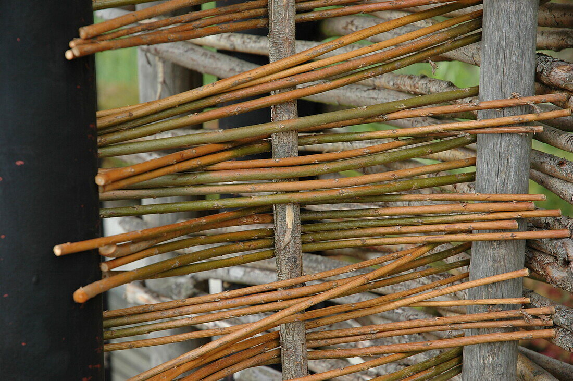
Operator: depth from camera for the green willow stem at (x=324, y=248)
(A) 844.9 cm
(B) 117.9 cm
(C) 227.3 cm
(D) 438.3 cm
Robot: B
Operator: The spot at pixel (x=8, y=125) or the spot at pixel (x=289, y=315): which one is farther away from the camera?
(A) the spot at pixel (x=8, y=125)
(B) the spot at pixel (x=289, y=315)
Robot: B
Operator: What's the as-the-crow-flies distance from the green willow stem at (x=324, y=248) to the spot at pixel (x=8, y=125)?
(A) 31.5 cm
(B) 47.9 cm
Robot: B
